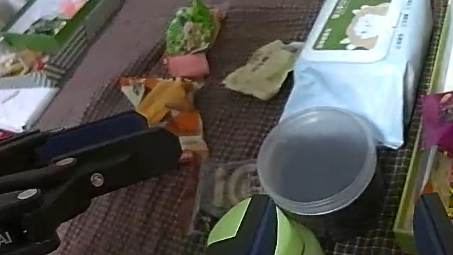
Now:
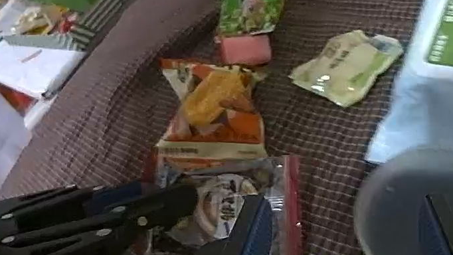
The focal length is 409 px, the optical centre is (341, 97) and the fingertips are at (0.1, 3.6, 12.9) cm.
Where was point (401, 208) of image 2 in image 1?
[296, 160]
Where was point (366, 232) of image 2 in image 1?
[269, 179]
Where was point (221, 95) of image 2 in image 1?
[166, 100]
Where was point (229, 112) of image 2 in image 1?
[173, 112]
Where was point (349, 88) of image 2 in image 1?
[268, 85]
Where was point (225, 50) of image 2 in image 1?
[171, 67]
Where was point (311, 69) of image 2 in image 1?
[239, 74]
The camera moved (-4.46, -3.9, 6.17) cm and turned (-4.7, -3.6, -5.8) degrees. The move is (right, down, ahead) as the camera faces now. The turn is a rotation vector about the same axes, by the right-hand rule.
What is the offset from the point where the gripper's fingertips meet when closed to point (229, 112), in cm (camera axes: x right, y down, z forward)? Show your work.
Same point in image 1: (173, 112)
Lens distortion: significant, but it mostly cancels in the depth
With the camera's turn undone = (173, 112) rotated by (4.7, 3.6, 5.8) degrees = (203, 63)
Parallax in y = 63 − 112 = -49 px
Pixels from centre = 63 − 97 = -34 px
Depth = (focal length × move down − pixels from centre × move ahead) / parallax = (409 × (-3.9) − (-34) × 6.17) / (-49) = (-1595.1 − (-209.78)) / (-49) = -1385.32 / (-49) = 28.3 cm
Right of the camera ≈ -8.0 cm
Down from the camera ≈ 1.1 cm
Offset = (right, down, depth) − fingertips = (-8.0, 1.1, 28.3) − (0.1, 3.6, 12.9) = (-8.1, -2.5, 15.4) cm
Is that point where the fingertips would close? no
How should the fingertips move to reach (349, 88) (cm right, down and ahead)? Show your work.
Same point in image 1: (268, 85)
Lens distortion: small
With the camera's turn undone = (268, 85) rotated by (4.7, 3.6, 5.8) degrees = (297, 46)
Parallax in x = 297 − 349 = -52 px
Pixels from centre = 297 − 341 = -44 px
Depth = (focal length × move right − pixels from centre × move ahead) / parallax = (409 × (-4.46) − (-44) × 6.17) / (-52) = (-1824.14 − (-271.48)) / (-52) = -1552.66 / (-52) = 29.9 cm
Right of the camera = (x − centre x) × depth / focal length = (349 − 341) × 29.9 / 409 = 0.6 cm
Down from the camera = (y − centre y) × depth / focal length = (88 − 97) × 29.9 / 409 = -0.7 cm
Offset = (right, down, depth) − fingertips = (0.6, -0.7, 29.9) − (0.1, 3.6, 12.9) = (0.5, -4.3, 17.0) cm
Is that point where the fingertips would close? no
